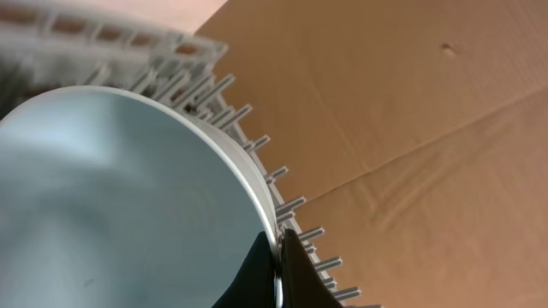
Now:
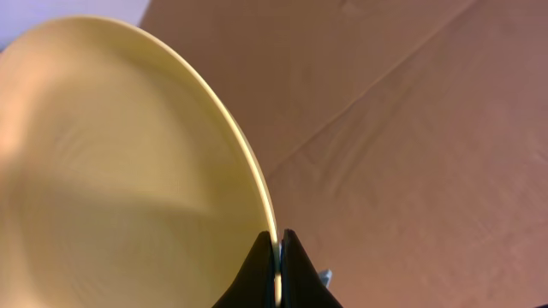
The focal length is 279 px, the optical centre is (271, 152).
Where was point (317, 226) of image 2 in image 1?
[361, 256]
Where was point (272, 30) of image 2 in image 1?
[362, 58]
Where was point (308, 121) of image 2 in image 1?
[378, 151]
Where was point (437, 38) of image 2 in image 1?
[530, 99]
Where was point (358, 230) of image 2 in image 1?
[405, 266]
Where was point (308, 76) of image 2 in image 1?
[390, 109]
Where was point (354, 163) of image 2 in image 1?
[416, 200]
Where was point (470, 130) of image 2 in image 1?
[544, 188]
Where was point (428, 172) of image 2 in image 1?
[492, 221]
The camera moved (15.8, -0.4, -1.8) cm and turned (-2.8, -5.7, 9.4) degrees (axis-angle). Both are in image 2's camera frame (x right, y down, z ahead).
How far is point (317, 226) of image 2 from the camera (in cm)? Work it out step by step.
Match in image 1: (361, 256)
Lens distortion: small
Without the rotation = (361, 256) rotated by (2.8, 5.7, -9.4) degrees = (406, 226)
Disparity in x = 406 - 317 = 89 px
Pixels from centre = 406 - 271 = 135 px
Depth = (focal length · move right - pixels from centre · move ahead) / disparity = (279 · 15.8 - 135 · (-1.8)) / 89 = (4408.2 - (-243)) / 89 = 4651.2 / 89 = 52.3 cm
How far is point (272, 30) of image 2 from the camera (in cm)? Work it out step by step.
Match in image 1: (362, 58)
Lens distortion: small
Without the rotation = (362, 58) rotated by (2.8, 5.7, -9.4) degrees = (377, 22)
Disparity in x = 377 - 272 = 105 px
Pixels from centre = 377 - 271 = 106 px
Depth = (focal length · move right - pixels from centre · move ahead) / disparity = (279 · 15.8 - 106 · (-1.8)) / 105 = (4408.2 - (-190.8)) / 105 = 4599 / 105 = 43.8 cm
